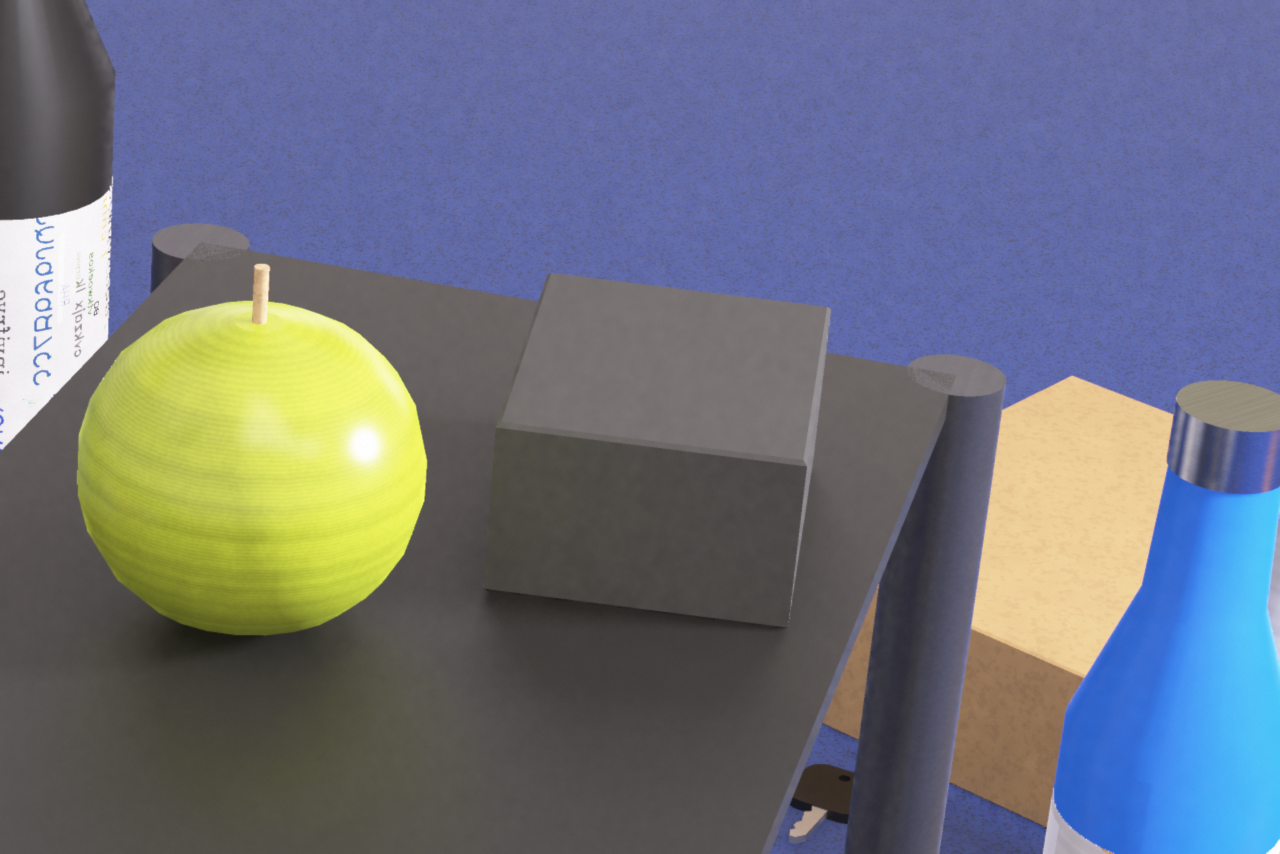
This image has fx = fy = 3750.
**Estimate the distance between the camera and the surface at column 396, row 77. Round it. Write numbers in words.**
One hundred seventy-six centimetres.

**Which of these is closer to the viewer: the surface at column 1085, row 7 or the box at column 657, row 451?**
The box at column 657, row 451.

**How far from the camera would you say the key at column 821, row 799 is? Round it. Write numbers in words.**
One hundred eighteen centimetres.

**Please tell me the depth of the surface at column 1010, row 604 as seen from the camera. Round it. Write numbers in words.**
One hundred twenty centimetres.

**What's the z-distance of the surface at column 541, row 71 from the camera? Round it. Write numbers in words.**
One hundred seventy-eight centimetres.

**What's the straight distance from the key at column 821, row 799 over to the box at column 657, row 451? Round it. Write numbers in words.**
Fifty-four centimetres.

